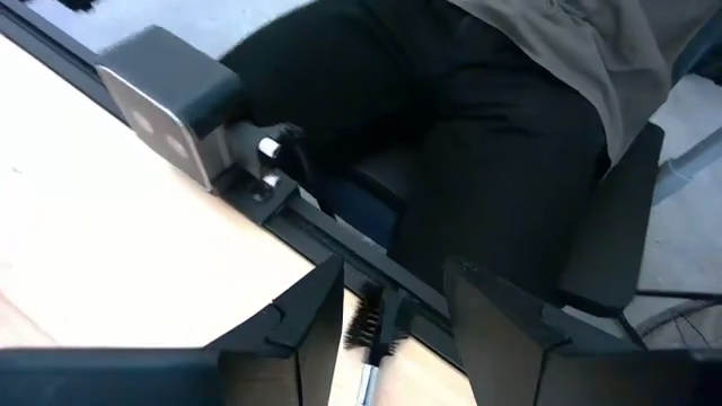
The Euclidean distance from the thin brush at pixel <367, 331> to pixel <124, 230> measures 105 mm.
In camera coordinates, the seated person at pixel <485, 135> has a depth of 399 mm.
The actual distance between the seated person at pixel <485, 135> and pixel <644, 63> is close to 219 mm.
Measured from the camera, the thin brush at pixel <367, 331> is 136 mm away.
The camera is separated from pixel <105, 95> by 174 mm.
From pixel <361, 80> to pixel <187, 306> it is 340 mm.
The estimated depth of pixel <361, 80> from the camera is 417 mm.
